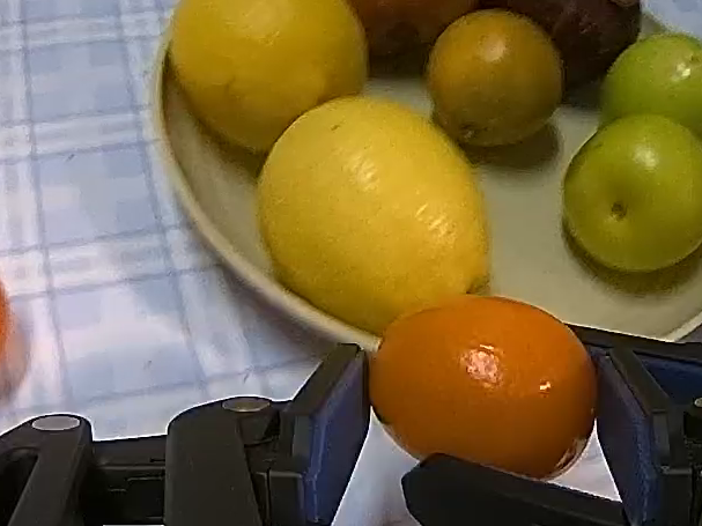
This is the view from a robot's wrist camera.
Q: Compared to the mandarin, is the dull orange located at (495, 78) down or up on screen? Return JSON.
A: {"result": "up"}
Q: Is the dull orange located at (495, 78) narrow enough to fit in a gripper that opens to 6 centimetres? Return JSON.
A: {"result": true}
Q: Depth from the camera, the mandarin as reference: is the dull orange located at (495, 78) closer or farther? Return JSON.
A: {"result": "farther"}
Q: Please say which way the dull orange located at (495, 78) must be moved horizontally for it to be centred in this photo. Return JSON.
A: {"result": "left"}
